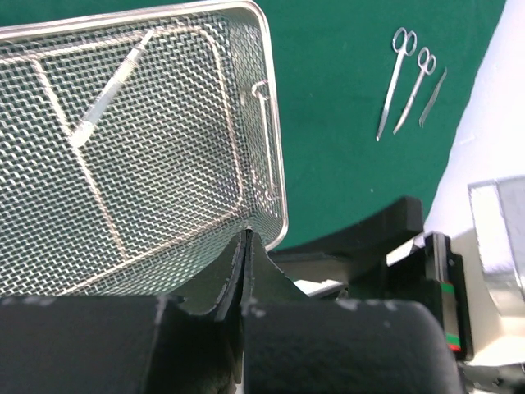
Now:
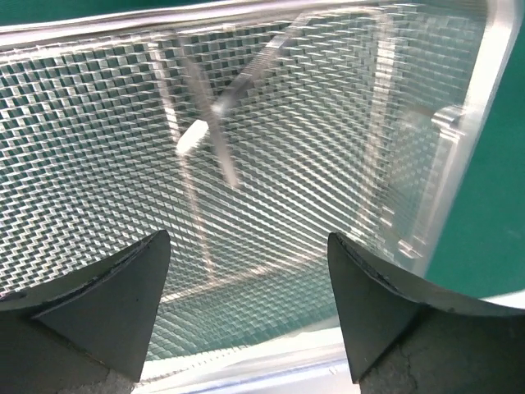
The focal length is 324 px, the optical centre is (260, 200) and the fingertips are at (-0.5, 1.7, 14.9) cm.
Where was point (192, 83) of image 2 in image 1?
[74, 87]
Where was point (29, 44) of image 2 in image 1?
out of view
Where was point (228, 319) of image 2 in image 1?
[145, 287]
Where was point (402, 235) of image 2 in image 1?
[265, 186]
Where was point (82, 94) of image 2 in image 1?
out of view
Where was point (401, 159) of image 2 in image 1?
[247, 125]
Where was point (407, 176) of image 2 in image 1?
[253, 136]
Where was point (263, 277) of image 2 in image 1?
[171, 249]
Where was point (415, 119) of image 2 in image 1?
[245, 96]
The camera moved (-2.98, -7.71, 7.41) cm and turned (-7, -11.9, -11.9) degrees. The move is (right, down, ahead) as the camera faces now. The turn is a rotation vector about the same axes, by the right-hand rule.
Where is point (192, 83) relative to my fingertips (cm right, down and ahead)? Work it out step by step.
In image 1: (74, 87)
Lens distortion: small
With the camera's turn undone = (74, 87) rotated by (7, 11.9, 11.9) degrees = (177, 24)
Shift in y = 24 - 83 = -59 px
Pixels from centre = 24 - 200 = -176 px
Depth = (focal length * move down - pixels from centre * move ahead) / shift = (324 * (-7.71) - (-176) * 7.41) / (-59) = (-2498.04 - (-1304.16)) / (-59) = -1193.88 / (-59) = 20.2 cm
Right of the camera = (x - centre x) * depth / focal length = (192 - 260) * 20.2 / 324 = -4.2 cm
Down from the camera = (y - centre y) * depth / focal length = (83 - 200) * 20.2 / 324 = -7.3 cm
Offset = (right, down, depth) - fingertips = (-4.2, -7.3, 20.2) - (-0.5, 1.7, 14.9) = (-3.7, -9.0, 5.3) cm
Would the fingertips close on that exact spot? no
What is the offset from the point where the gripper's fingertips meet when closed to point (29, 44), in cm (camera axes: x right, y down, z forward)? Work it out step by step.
In image 1: out of view, so can't triangulate
Depth ~ 15.9 cm
Right of the camera ~ -11.6 cm
Down from the camera ~ -7.8 cm
Offset = (right, down, depth) - fingertips = (-11.6, -7.8, 15.9) - (-0.5, 1.7, 14.9) = (-11.1, -9.5, 1.0) cm
Would the fingertips close on that exact spot? no
